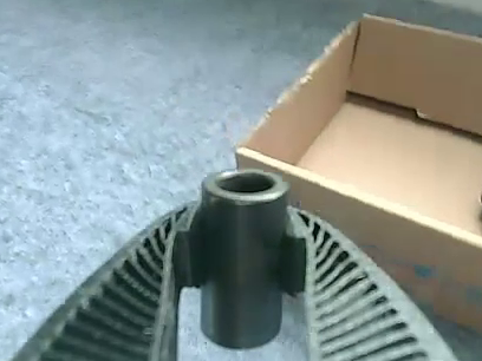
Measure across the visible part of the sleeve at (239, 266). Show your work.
True size ~ 3.8 cm
Edges: (239, 170), (239, 348)
Size in pixels = 348 - 170 = 178 px
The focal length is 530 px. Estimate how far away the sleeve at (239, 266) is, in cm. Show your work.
Distance = focal length * true size / size in pixels = 530 * 3.8 / 178 = 11.3 cm
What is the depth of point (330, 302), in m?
0.090
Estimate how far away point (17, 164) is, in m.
0.326
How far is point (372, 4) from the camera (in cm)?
48.7
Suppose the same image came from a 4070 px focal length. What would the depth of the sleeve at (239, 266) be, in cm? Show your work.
Distance = focal length * true size / size in pixels = 4070 * 3.8 / 178 = 86.9 cm
